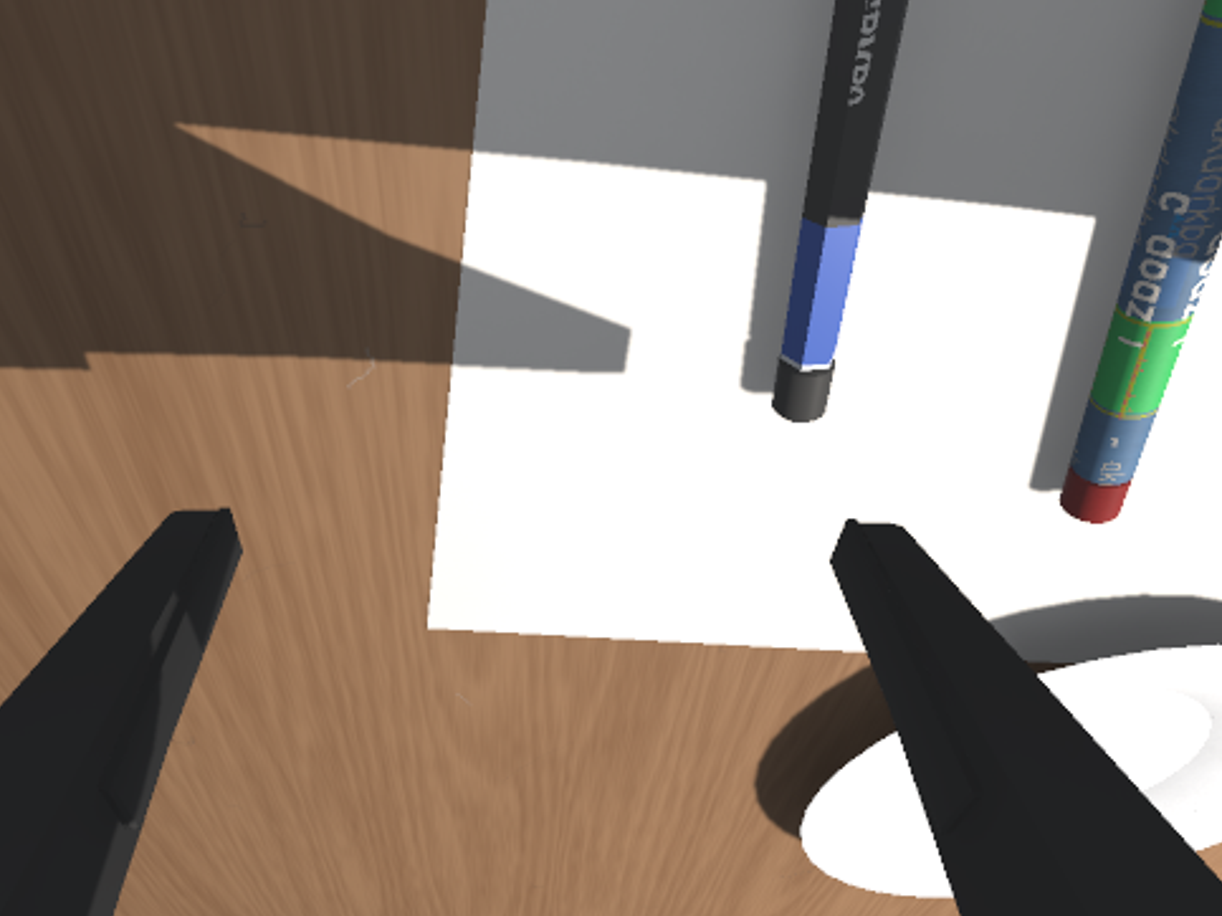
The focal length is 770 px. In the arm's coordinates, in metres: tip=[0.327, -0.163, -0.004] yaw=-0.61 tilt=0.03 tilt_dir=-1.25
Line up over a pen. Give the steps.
Pen: pixel (1208, 148)
Spot straight below the gripper: (532, 377)
Gap right in the image ~ 0.095 m
Gap up in the image ~ 0.048 m
Image right, in the arm's axes = (cos(yaw), sin(yaw)) = (cos(-0.61), sin(-0.61)) = (0.820, -0.573)
Image up, in the arm's axes = (-sin(yaw), cos(yaw)) = (0.573, 0.820)
Move = gap right * image right + gap up * image up = 0.095 * (0.820, -0.573) + 0.048 * (0.573, 0.820) = (0.105, -0.015) m
Target = tip + move = (0.327, -0.163) + (0.105, -0.015) = (0.432, -0.178) m
Distance to move = sqrt(0.105**2 + (-0.015)**2) = 0.106 m
Lined up before the move (within 0.02 m)? 0.106 >= 0.02, so no
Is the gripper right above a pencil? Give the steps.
Pencil: pixel (853, 94)
Spot straight below the gripper: (532, 377)
Gap right in the image ~ 0.040 m
Gap up in the image ~ 0.054 m
Image right, in the arm's axes = (cos(yaw), sin(yaw)) = (cos(-0.61), sin(-0.61)) = (0.820, -0.573)
Image up, in the arm's axes = (-sin(yaw), cos(yaw)) = (0.573, 0.820)
Move = gap right * image right + gap up * image up = 0.040 * (0.820, -0.573) + 0.054 * (0.573, 0.820) = (0.064, 0.021) m
Target = tip + move = (0.327, -0.163) + (0.064, 0.021) = (0.391, -0.142) m
Distance to move = sqrt(0.064**2 + 0.021**2) = 0.067 m
Lined up (within 0.02 m)? 0.067 >= 0.02, so no
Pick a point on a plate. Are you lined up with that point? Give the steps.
Plate: pixel (1170, 737)
Spot straight below the gripper: (532, 377)
Gap right in the image ~ 0.198 m
Gap up in the image ~ -0.131 m
Image right, in the arm's axes = (cos(yaw), sin(yaw)) = (cos(-0.61), sin(-0.61)) = (0.820, -0.573)
Image up, in the arm's axes = (-sin(yaw), cos(yaw)) = (0.573, 0.820)
Move = gap right * image right + gap up * image up = 0.198 * (0.820, -0.573) + (-0.131) * (0.573, 0.820) = (0.087, -0.221) m
Target = tip + move = (0.327, -0.163) + (0.087, -0.221) = (0.414, -0.384) m
Distance to move = sqrt(0.087**2 + (-0.221)**2) = 0.238 m
Lined up (within 0.02 m)? 0.238 >= 0.02, so no
